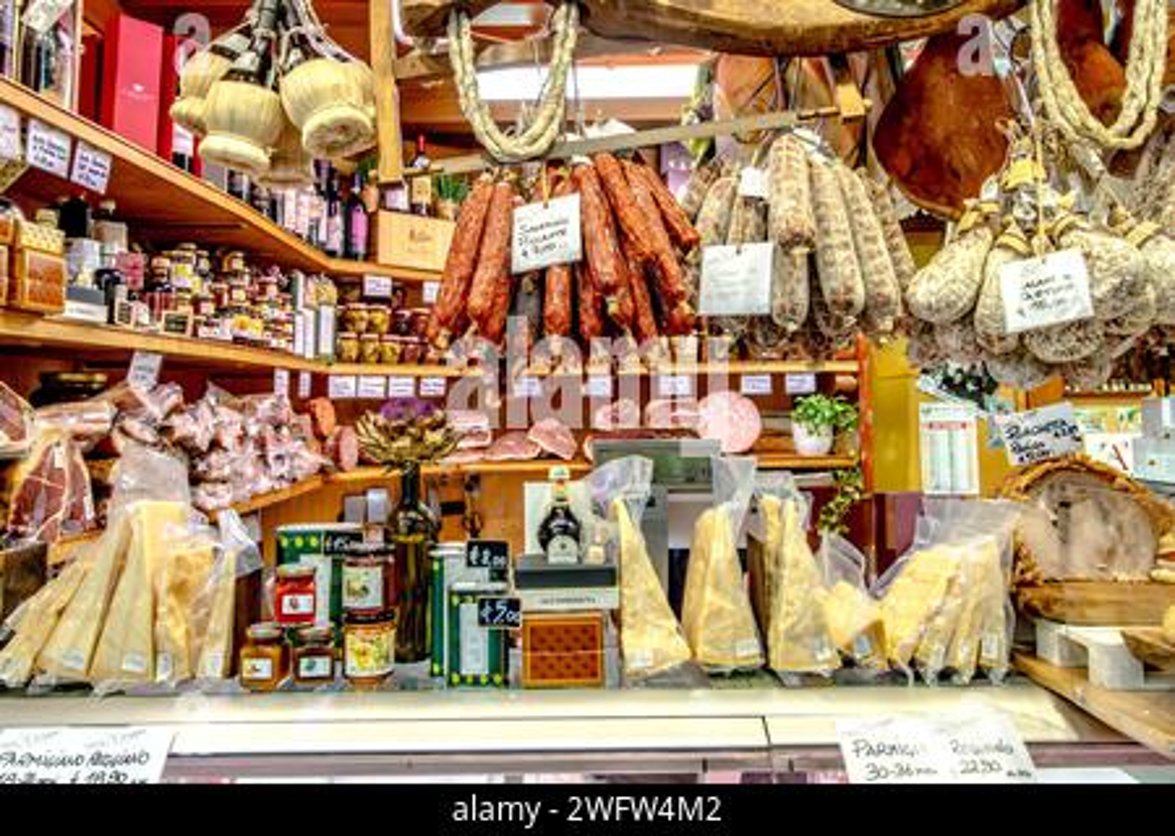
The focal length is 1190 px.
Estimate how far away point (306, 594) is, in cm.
175.2
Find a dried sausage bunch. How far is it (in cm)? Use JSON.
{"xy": [583, 288], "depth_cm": 193.3}
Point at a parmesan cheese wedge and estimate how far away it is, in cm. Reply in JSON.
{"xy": [87, 610], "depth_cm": 172.9}
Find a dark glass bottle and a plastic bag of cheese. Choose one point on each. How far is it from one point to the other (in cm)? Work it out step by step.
Dark glass bottle: pixel (413, 568), depth ≈ 186.8 cm
Plastic bag of cheese: pixel (721, 576), depth ≈ 176.6 cm
Difference across the image ≈ 47.4 cm
Depth difference = 186.8 − 176.6 = 10.2 cm
Straight-line distance = √(difference across the image² + depth difference²) = √(47.4² + 10.2²) = 48.5 cm
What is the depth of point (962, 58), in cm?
215.9
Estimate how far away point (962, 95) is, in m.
2.187
